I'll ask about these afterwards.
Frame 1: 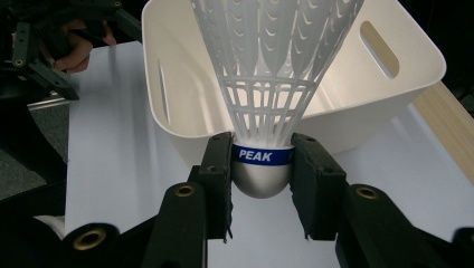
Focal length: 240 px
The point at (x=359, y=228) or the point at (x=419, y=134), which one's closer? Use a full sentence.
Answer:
Between the point at (x=419, y=134) and the point at (x=359, y=228), the lens is nearest to the point at (x=359, y=228).
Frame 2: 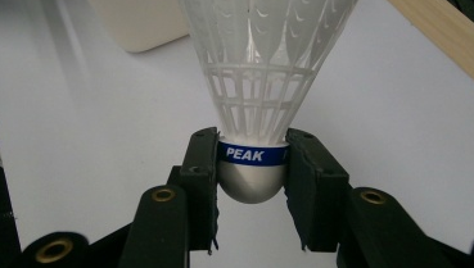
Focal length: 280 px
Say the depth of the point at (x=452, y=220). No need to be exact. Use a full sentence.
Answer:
From the look of it, the point at (x=452, y=220) is 0.27m from the camera.
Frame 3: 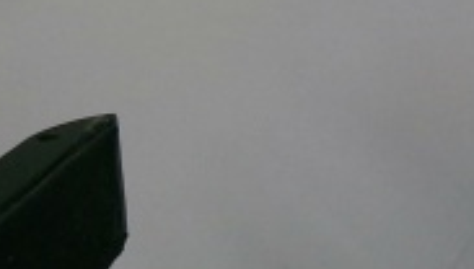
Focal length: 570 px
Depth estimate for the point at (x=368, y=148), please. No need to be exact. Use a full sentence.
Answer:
The range from the camera to the point at (x=368, y=148) is 0.18m.
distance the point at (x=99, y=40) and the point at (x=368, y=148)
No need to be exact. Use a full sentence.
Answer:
The segment joining the point at (x=99, y=40) and the point at (x=368, y=148) has a length of 0.13m.
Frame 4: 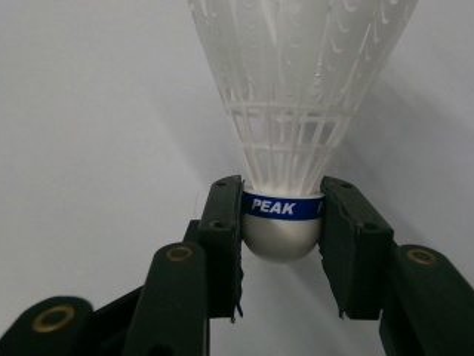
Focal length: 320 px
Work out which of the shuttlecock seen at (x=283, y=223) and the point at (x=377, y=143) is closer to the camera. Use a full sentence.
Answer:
From the camera's viewpoint, the closer of the shuttlecock seen at (x=283, y=223) and the point at (x=377, y=143) is the shuttlecock seen at (x=283, y=223).
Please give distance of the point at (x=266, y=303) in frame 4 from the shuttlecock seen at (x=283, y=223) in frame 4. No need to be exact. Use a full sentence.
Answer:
The segment joining the point at (x=266, y=303) in frame 4 and the shuttlecock seen at (x=283, y=223) in frame 4 has a length of 0.07m.
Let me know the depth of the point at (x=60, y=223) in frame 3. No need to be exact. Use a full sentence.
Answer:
The scene depth at the point at (x=60, y=223) in frame 3 is 0.07m.
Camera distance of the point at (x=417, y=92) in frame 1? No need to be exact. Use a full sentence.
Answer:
The camera sees the point at (x=417, y=92) in frame 1 at a depth of 0.21m.
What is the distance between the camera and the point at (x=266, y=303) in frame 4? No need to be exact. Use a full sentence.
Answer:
In camera coordinates, the point at (x=266, y=303) in frame 4 has a depth of 0.13m.
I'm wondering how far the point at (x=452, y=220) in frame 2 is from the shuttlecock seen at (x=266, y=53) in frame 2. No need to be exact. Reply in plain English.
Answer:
Straight-line distance, the shuttlecock seen at (x=266, y=53) in frame 2 to the point at (x=452, y=220) in frame 2: 0.30m.
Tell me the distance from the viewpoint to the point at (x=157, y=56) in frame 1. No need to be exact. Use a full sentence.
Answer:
From where the picture was taken, the point at (x=157, y=56) in frame 1 is about 0.26m away.
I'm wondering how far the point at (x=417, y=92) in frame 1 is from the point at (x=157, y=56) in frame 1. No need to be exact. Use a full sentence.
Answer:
The estimated distance from the point at (x=417, y=92) in frame 1 to the point at (x=157, y=56) in frame 1 is 0.25m.
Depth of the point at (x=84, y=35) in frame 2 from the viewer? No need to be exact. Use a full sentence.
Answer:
The z-distance from the camera to the point at (x=84, y=35) in frame 2 is 0.35m.
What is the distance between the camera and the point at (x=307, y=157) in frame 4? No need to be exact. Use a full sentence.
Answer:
The z-distance from the camera to the point at (x=307, y=157) in frame 4 is 0.07m.
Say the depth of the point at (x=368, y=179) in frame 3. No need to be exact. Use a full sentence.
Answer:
The range from the camera to the point at (x=368, y=179) in frame 3 is 0.17m.
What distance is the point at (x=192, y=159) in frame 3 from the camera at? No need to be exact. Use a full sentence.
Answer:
The z-distance from the camera to the point at (x=192, y=159) in frame 3 is 0.20m.
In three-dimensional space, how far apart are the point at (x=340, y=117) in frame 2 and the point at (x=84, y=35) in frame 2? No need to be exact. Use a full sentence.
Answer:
The point at (x=84, y=35) in frame 2 lies at a distance from the point at (x=340, y=117) in frame 2 of about 0.33m.
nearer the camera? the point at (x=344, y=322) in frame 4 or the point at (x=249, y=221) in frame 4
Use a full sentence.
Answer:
Comparing how far the point at (x=344, y=322) in frame 4 and the point at (x=249, y=221) in frame 4 are from the camera, the nearer is the point at (x=249, y=221) in frame 4.
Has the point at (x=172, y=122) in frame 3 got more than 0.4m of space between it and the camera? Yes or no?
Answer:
No.
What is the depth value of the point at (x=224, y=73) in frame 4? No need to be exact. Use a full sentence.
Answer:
The point at (x=224, y=73) in frame 4 sits 0.07m from the camera.
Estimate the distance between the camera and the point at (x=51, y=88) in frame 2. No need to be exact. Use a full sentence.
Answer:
Looking through the camera, the point at (x=51, y=88) in frame 2 is about 0.32m away.
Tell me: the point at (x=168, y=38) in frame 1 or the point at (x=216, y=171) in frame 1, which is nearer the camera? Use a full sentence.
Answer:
The point at (x=168, y=38) in frame 1 and the point at (x=216, y=171) in frame 1 differ in depth, and the closer of them is the point at (x=216, y=171) in frame 1.
